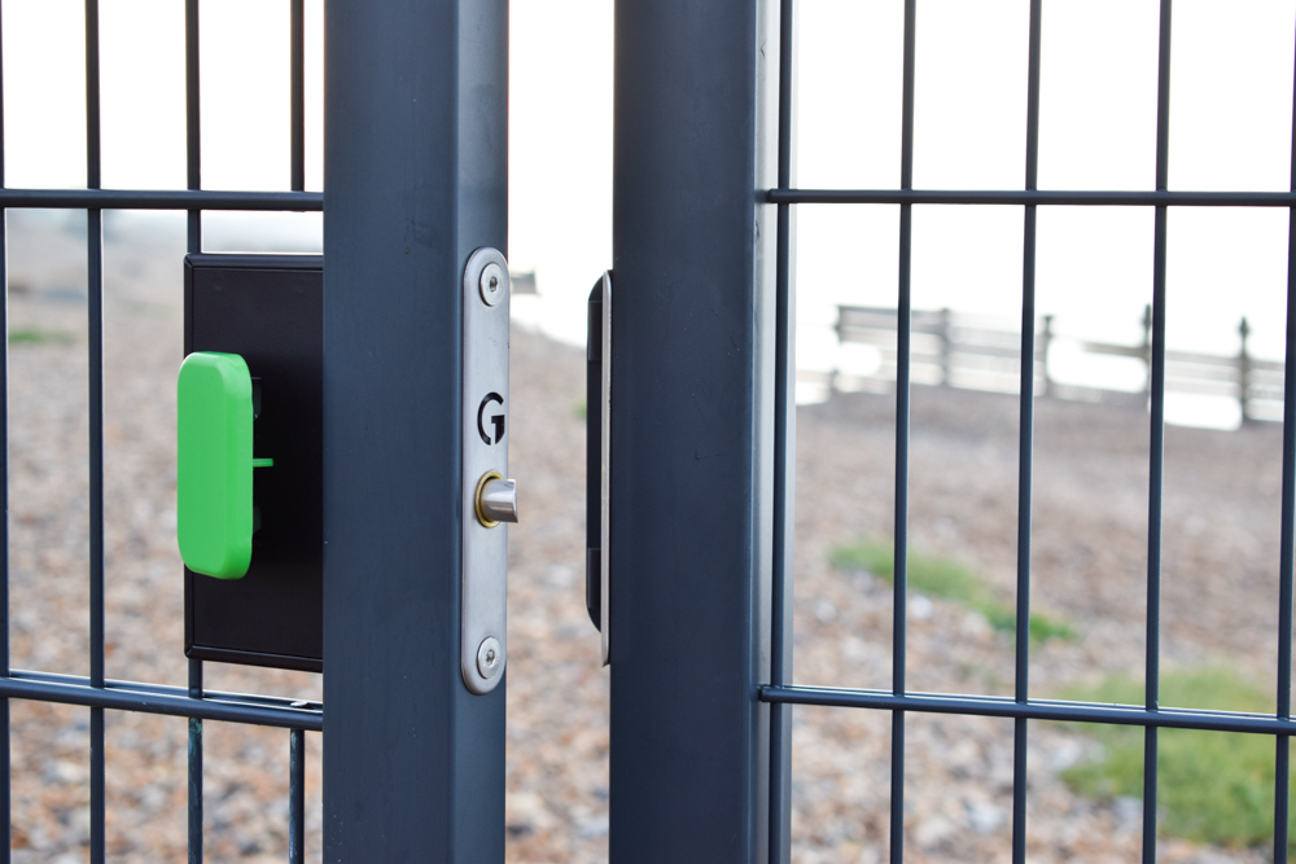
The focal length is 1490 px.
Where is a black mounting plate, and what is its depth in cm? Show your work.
Position in the image: (281, 434)
Opposite edges: (262, 255), (270, 663)
Size in the image = sqrt((270 - 262)^2 + (663 - 255)^2) = 408 px
Real size ≈ 16.8 cm
Depth = focal length * real size / size in the image = 1490 * 16.8 / 408 = 61.4 cm
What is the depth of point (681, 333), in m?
0.614
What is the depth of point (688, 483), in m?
0.618
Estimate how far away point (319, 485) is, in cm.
60.3
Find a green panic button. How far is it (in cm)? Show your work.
Position in the image: (215, 463)
Opposite edges: (213, 351), (215, 577)
Size in the image = sqrt((215 - 213)^2 + (577 - 351)^2) = 226 px
Real size ≈ 8.7 cm
Depth = focal length * real size / size in the image = 1490 * 8.7 / 226 = 57.4 cm
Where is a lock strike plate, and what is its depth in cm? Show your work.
Position in the image: (482, 469)
Opposite edges: (482, 691), (486, 248)
Size in the image = sqrt((486 - 482)^2 + (691 - 248)^2) = 443 px
Real size ≈ 17.2 cm
Depth = focal length * real size / size in the image = 1490 * 17.2 / 443 = 57.9 cm
